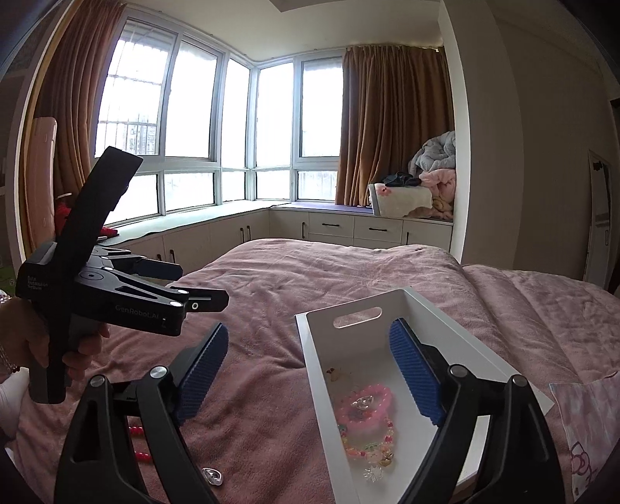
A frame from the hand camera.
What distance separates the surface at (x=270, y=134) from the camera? Maybe 2400 mm.
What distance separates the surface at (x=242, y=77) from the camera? Maybe 2094 mm.
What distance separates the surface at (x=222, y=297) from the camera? Maybe 179 mm.
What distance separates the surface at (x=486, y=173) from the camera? Maybe 1003 mm.
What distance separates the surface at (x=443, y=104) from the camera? Maybe 1584 mm.
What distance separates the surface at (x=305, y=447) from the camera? Maybe 209 mm.
